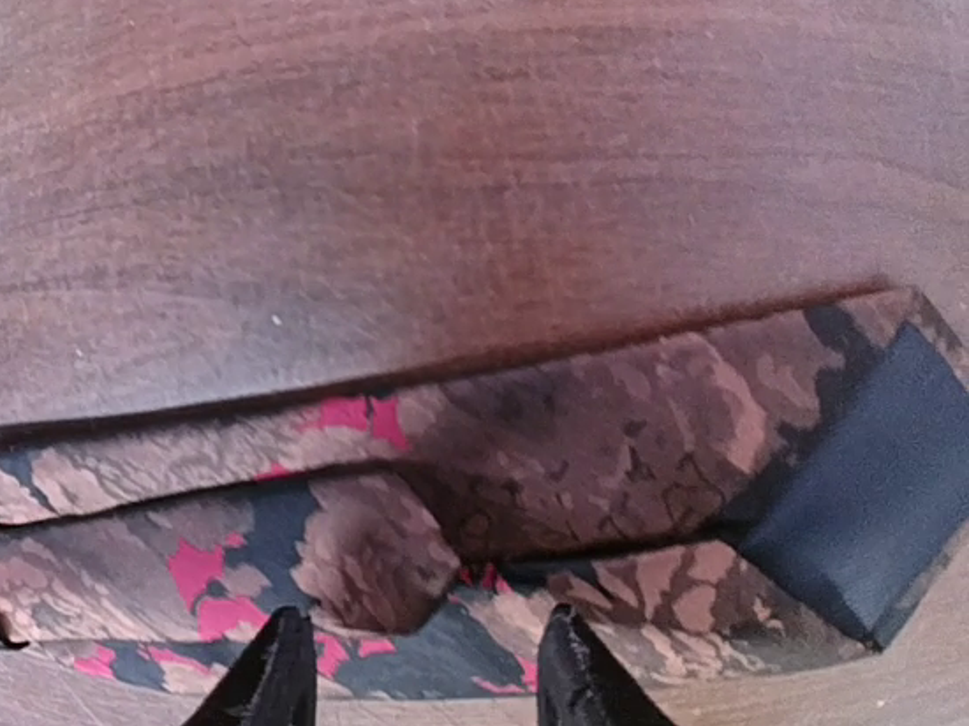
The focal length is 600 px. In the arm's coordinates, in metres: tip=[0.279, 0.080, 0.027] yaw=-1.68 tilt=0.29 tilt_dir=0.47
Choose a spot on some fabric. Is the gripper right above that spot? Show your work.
Fabric: pixel (427, 517)
Going straight down, the gripper lands at: (429, 612)
Error right in the image: about -0.001 m
Error up in the image: about 0.018 m
Image right, in the arm's axes = (cos(yaw), sin(yaw)) = (cos(-1.68), sin(-1.68)) = (-0.109, -0.994)
Image up, in the arm's axes = (-sin(yaw), cos(yaw)) = (0.994, -0.109)
Move = error right * image right + error up * image up = -0.001 * (-0.109, -0.994) + 0.018 * (0.994, -0.109) = (0.018, -0.001) m
New position = tip + move = (0.279, 0.080) + (0.018, -0.001) = (0.297, 0.079) m
Length of the move = sqrt(0.018^2 + (-0.001)^2) = 0.018 m
Lined up (within 0.02 m)? 0.018 < 0.02, so yes
